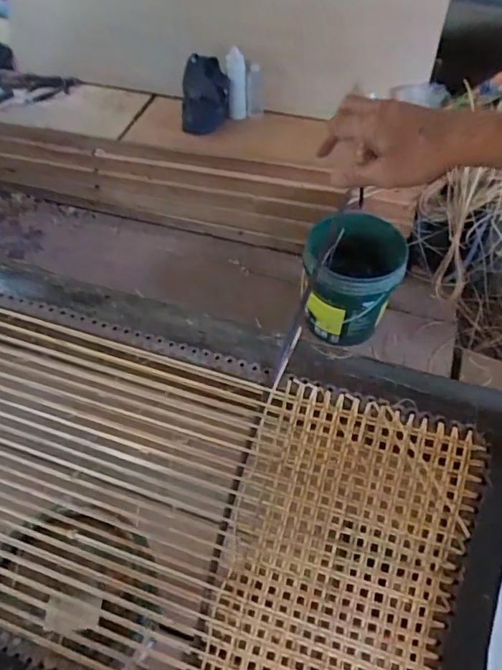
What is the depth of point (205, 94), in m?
1.73
